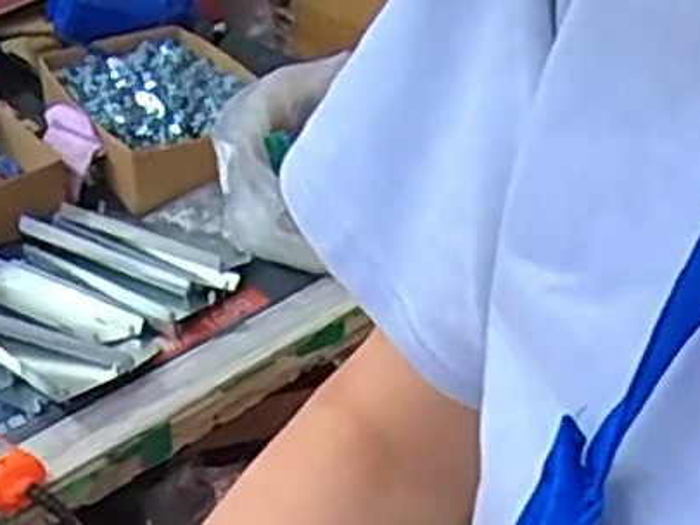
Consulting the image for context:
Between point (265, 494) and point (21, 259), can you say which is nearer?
point (265, 494)

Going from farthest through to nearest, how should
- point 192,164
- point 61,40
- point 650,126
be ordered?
point 61,40, point 192,164, point 650,126

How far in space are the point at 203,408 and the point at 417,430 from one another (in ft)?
1.493

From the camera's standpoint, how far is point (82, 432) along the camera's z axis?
0.783m

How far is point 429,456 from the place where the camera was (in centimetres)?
40.4

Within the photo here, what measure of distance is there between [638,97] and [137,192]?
33.22 inches

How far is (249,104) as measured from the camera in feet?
3.341

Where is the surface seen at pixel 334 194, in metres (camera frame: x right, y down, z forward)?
(-0.005, -0.021, 0.350)

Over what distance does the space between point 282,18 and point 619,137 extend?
1.378 m

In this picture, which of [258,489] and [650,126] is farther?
[258,489]

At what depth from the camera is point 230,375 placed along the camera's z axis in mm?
849

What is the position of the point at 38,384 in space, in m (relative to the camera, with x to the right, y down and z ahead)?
(-0.234, 0.091, 0.801)

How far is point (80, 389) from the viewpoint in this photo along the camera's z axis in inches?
31.26

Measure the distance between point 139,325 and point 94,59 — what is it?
41.5cm

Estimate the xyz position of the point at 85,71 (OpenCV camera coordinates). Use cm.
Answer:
(-28.4, -20.5, 116.1)

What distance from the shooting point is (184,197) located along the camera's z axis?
1040 mm

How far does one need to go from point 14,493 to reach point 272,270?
1.106 feet

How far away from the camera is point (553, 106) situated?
0.781 ft

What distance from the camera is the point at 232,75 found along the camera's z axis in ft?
3.799

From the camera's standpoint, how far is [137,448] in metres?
0.795

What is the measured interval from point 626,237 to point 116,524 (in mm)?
872

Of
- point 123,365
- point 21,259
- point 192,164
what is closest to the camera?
point 123,365

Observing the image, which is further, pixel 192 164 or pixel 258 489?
pixel 192 164
